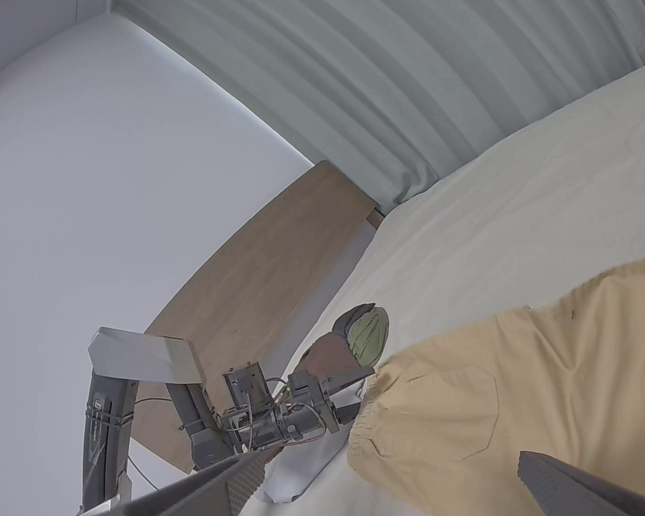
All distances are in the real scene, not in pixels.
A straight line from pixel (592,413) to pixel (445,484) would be 147 millimeters long.
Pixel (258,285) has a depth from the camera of 1116 millimeters.
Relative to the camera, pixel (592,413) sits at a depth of 123 millimeters.
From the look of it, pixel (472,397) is 240 millimeters from the camera.
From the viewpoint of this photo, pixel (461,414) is 236 millimeters away.
